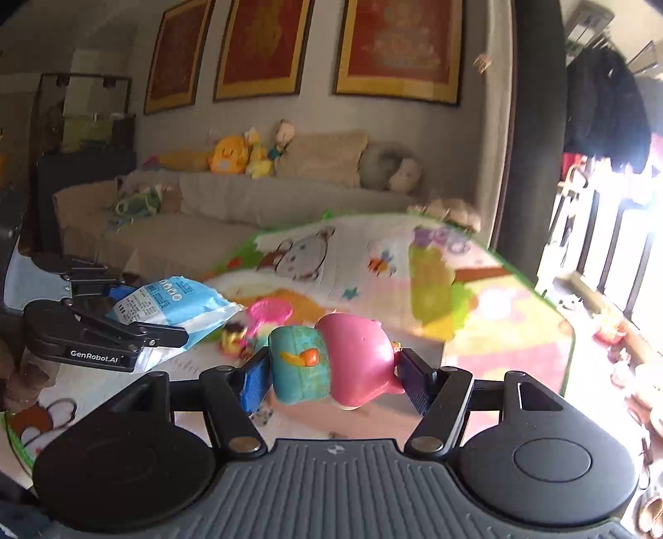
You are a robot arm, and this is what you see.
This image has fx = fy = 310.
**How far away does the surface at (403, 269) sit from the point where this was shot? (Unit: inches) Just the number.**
29

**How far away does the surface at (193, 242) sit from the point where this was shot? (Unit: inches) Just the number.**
50

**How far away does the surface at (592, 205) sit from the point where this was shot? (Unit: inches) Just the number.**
107

